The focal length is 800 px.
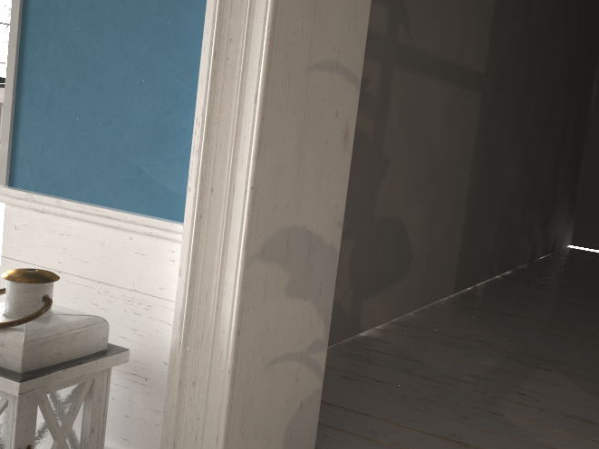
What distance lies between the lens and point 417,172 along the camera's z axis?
351 centimetres

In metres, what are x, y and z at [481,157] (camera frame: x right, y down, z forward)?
(0.99, -0.36, 4.30)

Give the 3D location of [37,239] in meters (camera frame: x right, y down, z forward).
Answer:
(-0.60, 0.03, 1.88)

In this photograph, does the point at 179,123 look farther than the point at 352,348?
No

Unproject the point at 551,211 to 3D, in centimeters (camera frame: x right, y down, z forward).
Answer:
(195, -10, 611)

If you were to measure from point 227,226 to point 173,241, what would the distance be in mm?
162

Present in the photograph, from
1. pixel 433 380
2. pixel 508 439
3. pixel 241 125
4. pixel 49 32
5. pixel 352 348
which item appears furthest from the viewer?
pixel 352 348

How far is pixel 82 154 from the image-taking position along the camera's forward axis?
1.81 meters

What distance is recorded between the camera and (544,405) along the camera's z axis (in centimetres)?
262

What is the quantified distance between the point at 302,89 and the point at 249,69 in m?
0.15

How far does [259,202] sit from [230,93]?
219 millimetres

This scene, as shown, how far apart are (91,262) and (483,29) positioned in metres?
2.78

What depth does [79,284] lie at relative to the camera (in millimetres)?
1828

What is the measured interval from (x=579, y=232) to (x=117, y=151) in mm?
6035

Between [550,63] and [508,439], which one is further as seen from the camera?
[550,63]

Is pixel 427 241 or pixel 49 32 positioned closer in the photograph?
pixel 49 32

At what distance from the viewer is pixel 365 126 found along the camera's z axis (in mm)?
2971

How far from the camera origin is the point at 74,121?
181cm

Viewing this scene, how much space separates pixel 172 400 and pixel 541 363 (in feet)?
6.26

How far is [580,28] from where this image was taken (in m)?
5.95

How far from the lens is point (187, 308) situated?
1619 millimetres

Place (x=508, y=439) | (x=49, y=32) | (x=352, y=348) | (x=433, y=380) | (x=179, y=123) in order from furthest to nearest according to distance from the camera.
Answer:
(x=352, y=348) > (x=433, y=380) > (x=508, y=439) > (x=49, y=32) > (x=179, y=123)

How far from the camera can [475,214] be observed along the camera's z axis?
437 cm
